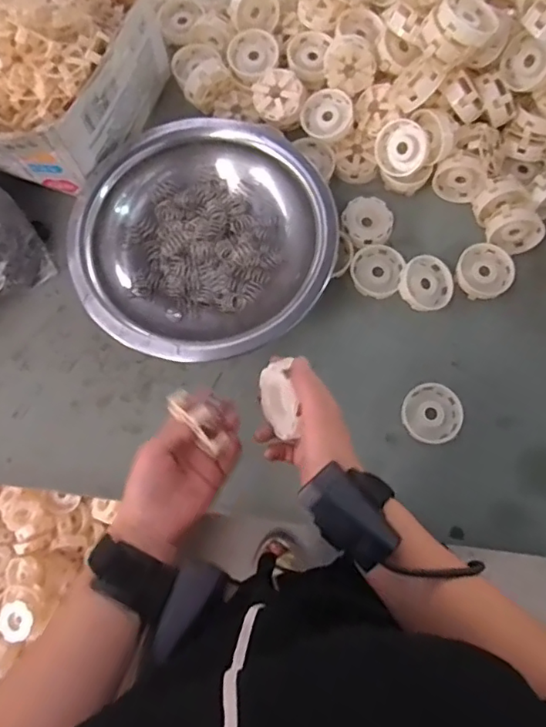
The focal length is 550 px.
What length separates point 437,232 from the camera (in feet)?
2.221

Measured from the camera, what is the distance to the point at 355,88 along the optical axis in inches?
26.60

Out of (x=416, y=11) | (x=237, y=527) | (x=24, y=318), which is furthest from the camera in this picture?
(x=237, y=527)

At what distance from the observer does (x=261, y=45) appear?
2.352 ft

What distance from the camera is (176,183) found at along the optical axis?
68.9 centimetres

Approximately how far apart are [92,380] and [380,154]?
45.9 cm

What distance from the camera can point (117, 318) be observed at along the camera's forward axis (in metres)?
0.623

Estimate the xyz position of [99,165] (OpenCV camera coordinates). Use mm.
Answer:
(-214, -245, 674)

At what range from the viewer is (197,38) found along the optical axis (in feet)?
2.437

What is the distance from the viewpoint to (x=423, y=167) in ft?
2.239

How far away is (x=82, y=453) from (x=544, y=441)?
535mm

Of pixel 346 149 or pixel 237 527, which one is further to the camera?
pixel 237 527

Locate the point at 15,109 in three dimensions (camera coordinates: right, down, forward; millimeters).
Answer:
(-288, -285, 611)

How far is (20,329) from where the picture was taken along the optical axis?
0.693 metres

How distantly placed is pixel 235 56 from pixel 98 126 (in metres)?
0.222

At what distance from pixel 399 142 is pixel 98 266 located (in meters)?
0.404

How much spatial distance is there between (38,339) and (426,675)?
1.884 feet

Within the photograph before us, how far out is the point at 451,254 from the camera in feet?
2.173

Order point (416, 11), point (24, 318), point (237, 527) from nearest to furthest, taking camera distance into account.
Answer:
point (416, 11)
point (24, 318)
point (237, 527)

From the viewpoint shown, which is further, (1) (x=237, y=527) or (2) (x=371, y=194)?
(1) (x=237, y=527)

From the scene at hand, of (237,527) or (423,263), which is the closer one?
(423,263)

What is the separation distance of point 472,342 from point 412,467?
6.72 inches

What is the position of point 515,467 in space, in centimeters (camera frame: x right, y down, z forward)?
(27.9, 12.0, 62.3)
